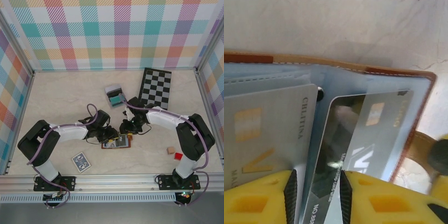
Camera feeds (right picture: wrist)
(1) Compute the distance along the gripper's forward axis from the finger tips to the card holder at pixel 342,82. (Unit: centimeters) Digits only.
Solution: 0.8
(2) Distance from the end of the fingers to the pale card at pixel 225,143, please. (Unit: centimeters) Digits only.
Solution: 4.5
(3) Distance between end-effector fingertips and the dark credit card at pixel 322,201 (centimeters)? Digits only.
Solution: 1.7
